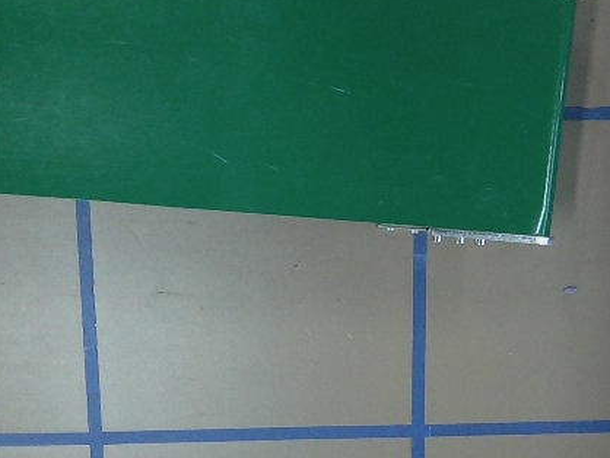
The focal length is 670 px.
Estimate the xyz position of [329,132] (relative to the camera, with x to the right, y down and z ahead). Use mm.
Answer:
(15, -60, 424)

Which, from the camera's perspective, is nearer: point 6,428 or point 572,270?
point 572,270

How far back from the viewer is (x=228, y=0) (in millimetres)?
422

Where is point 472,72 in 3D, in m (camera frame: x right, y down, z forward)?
(0.104, -0.098, 0.415)

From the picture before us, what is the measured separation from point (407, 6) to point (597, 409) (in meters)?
0.33

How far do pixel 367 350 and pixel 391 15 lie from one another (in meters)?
0.24

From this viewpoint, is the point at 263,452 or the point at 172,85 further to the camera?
the point at 263,452

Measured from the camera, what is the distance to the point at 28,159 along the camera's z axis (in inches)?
17.26

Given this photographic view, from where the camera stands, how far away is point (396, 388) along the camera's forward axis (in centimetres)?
50.7

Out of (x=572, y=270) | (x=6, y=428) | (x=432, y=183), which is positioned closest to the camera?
(x=432, y=183)

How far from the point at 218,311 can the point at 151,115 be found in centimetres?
15.6

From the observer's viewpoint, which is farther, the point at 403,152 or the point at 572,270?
the point at 572,270

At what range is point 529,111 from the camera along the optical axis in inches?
16.32

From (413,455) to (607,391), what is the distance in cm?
15.9

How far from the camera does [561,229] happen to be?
1.603ft

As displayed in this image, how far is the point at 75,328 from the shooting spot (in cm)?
51.7

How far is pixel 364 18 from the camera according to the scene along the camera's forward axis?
0.42 m

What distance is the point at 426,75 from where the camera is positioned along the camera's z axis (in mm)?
417

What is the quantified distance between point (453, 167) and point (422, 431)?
8.46 inches

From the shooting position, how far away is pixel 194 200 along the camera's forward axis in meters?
0.43

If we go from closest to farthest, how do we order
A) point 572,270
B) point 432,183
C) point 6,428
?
1. point 432,183
2. point 572,270
3. point 6,428

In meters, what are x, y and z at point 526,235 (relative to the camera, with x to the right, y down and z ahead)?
(0.141, 0.004, 0.420)

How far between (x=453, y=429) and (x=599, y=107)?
0.874 ft
